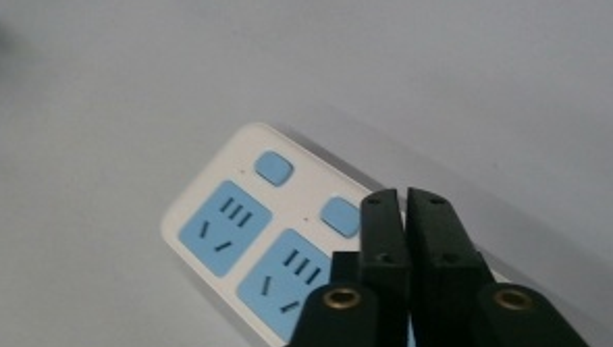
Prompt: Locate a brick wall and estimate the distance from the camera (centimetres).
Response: No brick wall in this image.

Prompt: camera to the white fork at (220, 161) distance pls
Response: No white fork in this image.

Prompt: Which one is farther, camera-wise: pixel (597, 48) or pixel (564, 227)?
Response: Pixel (597, 48).

Prompt: Along the viewing direction, how far away is the power strip at (262, 248)?
Response: 18.5 cm.

